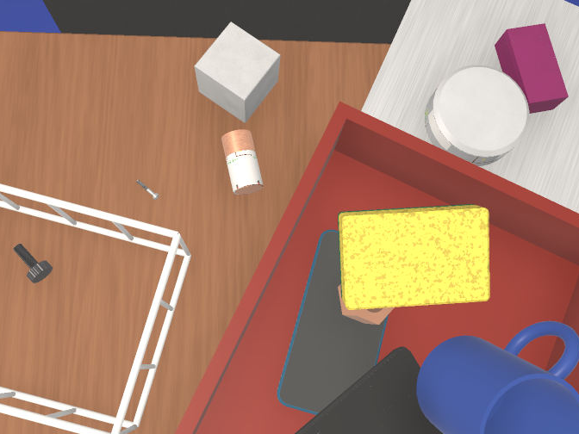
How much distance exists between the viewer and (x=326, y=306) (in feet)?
1.653

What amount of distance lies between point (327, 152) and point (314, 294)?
0.390ft

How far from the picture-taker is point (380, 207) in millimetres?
535

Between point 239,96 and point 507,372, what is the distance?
11.30 inches

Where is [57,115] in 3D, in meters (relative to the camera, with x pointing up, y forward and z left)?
(0.088, 0.539, 0.203)

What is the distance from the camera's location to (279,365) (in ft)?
1.636

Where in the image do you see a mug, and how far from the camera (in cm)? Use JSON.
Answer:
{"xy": [489, 371], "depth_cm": 39.2}

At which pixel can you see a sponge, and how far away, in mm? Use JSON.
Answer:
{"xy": [414, 256], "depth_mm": 439}

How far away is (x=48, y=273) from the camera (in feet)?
1.654

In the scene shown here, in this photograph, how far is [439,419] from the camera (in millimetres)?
423

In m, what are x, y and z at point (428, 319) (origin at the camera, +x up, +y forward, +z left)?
(-0.086, 0.515, -0.117)

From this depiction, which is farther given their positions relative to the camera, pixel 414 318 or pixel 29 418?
pixel 414 318

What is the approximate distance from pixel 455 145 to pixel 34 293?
370 mm

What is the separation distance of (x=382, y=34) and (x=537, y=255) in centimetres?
75.3

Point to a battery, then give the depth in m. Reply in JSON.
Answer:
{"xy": [242, 162], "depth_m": 0.512}

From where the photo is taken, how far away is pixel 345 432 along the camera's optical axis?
1.330ft

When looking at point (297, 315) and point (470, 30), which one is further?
point (470, 30)

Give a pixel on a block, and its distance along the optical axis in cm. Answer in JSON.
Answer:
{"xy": [532, 65], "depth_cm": 54.6}

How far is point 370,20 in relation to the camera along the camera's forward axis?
3.708 ft

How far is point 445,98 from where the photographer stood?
1.726 feet

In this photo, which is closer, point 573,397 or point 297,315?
point 573,397
